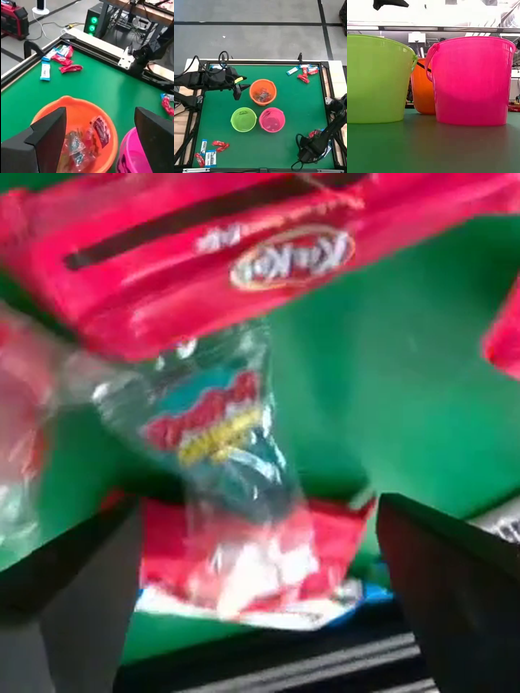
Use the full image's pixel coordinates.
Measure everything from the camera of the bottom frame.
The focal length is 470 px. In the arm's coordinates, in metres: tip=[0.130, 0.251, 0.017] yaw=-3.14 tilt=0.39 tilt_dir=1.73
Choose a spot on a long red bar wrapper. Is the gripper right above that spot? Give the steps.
Long red bar wrapper: at (245, 244)
Spot straight below the gripper: (269, 508)
Gap right in the picture ~ -0.007 m
Gap up in the picture ~ 0.059 m
Picture right, in the arm's axes = (cos(yaw), sin(yaw)) = (cos(-3.14), sin(-3.14)) = (-1.000, -0.002)
Picture up, in the arm's axes = (-sin(yaw), cos(yaw)) = (0.002, -1.000)
Move = gap right * picture right + gap up * picture up = -0.007 * (-1.000, -0.002) + 0.059 * (0.002, -1.000) = (0.007, -0.059) m
Goal = tip + move = (0.130, 0.251) + (0.007, -0.059) = (0.137, 0.192) m
Length of the move = sqrt(0.007**2 + (-0.059)**2) = 0.059 m
Lined up (within 0.02 m)? 0.059 >= 0.02, so no
